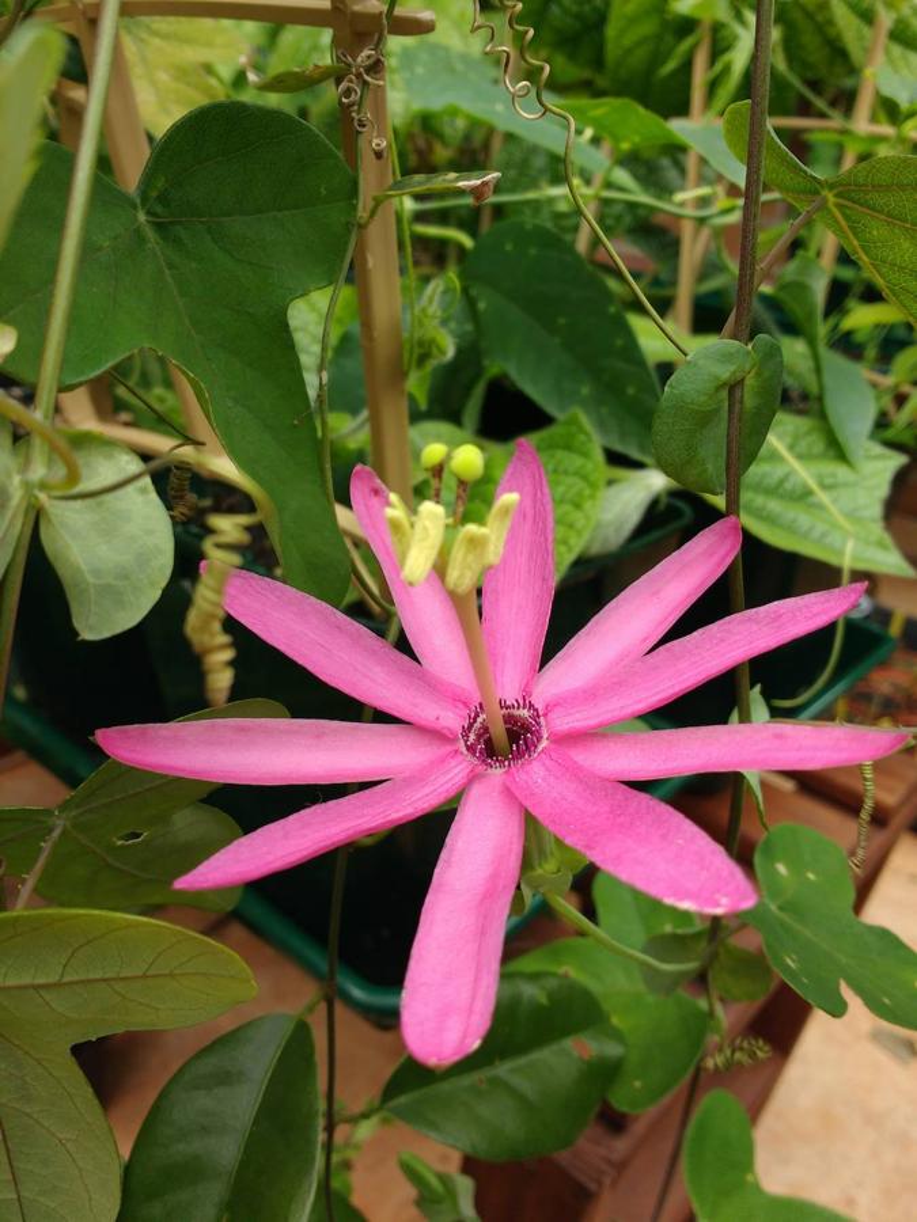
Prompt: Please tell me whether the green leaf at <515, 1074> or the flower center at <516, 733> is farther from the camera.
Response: the green leaf

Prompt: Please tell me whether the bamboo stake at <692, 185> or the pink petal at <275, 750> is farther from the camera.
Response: the bamboo stake

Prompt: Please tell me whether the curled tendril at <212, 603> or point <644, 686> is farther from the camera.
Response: the curled tendril at <212, 603>

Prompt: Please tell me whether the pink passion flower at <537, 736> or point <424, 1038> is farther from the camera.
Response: the pink passion flower at <537, 736>

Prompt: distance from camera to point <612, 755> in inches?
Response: 7.4 inches

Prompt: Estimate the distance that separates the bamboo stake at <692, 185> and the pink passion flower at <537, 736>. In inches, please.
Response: 9.9 inches

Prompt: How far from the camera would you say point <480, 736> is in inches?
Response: 7.8 inches

